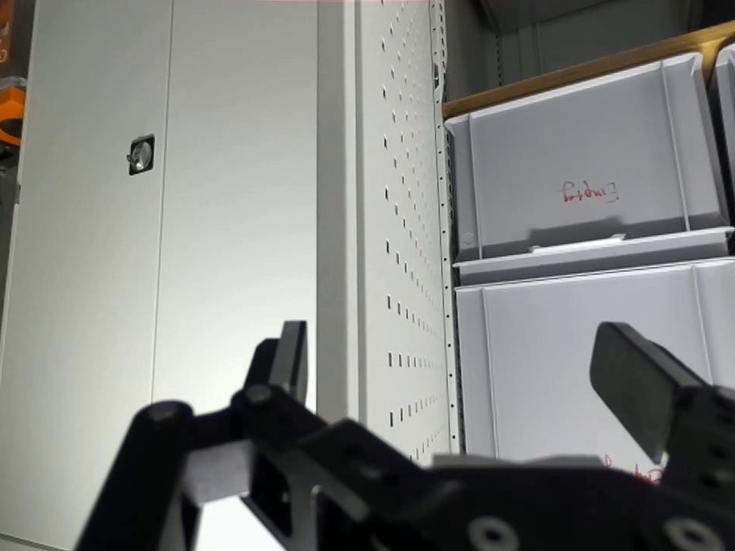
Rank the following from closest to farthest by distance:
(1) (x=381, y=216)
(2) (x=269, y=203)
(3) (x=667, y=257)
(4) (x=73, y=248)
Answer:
(1) (x=381, y=216) < (3) (x=667, y=257) < (2) (x=269, y=203) < (4) (x=73, y=248)

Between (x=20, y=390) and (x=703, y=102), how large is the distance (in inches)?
65.21

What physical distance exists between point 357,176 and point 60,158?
1.483 m

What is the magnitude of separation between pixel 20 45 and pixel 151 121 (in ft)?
2.518

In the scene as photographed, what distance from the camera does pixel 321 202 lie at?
0.264 meters

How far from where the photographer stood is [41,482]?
4.240 ft

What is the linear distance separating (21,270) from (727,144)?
65.78 inches

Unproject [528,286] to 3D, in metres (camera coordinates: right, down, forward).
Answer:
(0.255, 0.018, 0.846)

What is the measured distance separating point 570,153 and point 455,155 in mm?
190

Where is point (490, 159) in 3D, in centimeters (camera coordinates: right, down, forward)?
(20.8, -19.8, 90.3)

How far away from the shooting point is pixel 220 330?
1.092 meters

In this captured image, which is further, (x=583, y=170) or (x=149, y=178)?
(x=149, y=178)

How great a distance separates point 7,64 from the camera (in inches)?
64.51

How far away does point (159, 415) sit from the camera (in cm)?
10.7

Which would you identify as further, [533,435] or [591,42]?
[591,42]

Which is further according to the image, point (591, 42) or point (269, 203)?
point (591, 42)

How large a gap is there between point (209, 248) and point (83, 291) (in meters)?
0.435

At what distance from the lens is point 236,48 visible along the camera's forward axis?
118.8 centimetres

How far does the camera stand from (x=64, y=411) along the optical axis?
128.9 cm

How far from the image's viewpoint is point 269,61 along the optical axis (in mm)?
1137

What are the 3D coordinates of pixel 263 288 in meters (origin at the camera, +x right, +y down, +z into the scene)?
(-0.211, 0.026, 1.054)

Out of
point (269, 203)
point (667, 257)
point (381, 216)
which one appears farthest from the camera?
point (269, 203)

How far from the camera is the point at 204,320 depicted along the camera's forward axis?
1115mm
